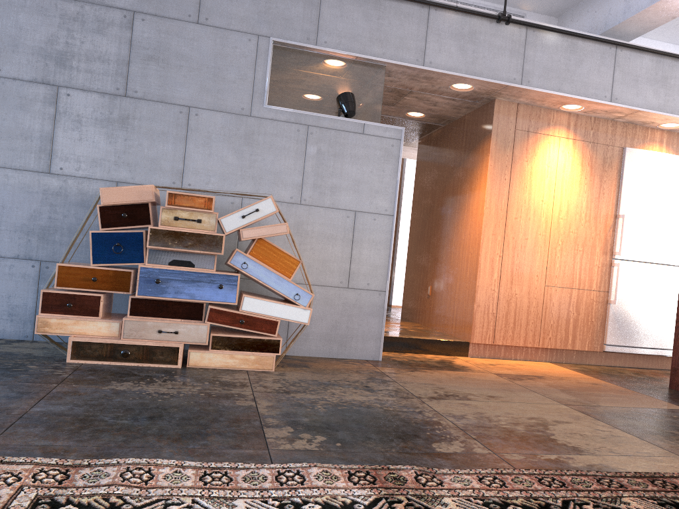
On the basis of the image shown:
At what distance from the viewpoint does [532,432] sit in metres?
3.35

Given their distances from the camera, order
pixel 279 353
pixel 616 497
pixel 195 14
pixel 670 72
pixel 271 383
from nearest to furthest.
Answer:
pixel 616 497 < pixel 271 383 < pixel 279 353 < pixel 195 14 < pixel 670 72

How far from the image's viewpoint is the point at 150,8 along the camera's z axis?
4.80 m

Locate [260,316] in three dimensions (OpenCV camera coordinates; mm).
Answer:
(-773, 365, 4355)

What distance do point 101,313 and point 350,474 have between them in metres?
2.63

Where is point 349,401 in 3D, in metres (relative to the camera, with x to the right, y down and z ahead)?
(-0.10, 0.84, 3.66)

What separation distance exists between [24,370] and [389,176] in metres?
3.24

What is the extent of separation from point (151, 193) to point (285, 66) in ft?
5.93

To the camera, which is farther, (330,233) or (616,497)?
(330,233)

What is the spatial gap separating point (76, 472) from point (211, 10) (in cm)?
405

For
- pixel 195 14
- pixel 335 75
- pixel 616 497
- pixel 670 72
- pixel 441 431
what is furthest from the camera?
pixel 670 72

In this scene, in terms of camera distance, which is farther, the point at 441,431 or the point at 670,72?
the point at 670,72

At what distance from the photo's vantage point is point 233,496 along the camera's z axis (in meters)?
2.03

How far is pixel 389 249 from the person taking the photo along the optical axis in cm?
536

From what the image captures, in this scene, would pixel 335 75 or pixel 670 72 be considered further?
pixel 670 72

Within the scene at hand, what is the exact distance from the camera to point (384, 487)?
2.23 m

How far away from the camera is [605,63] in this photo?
5866 millimetres

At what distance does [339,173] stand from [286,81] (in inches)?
37.2

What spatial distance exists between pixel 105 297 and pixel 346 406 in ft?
6.56

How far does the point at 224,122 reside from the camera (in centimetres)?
497

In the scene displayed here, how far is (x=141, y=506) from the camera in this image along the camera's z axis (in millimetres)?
1869

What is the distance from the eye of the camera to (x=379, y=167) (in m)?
5.32

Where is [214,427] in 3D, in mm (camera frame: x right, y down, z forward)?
(-724, 776, 2839)
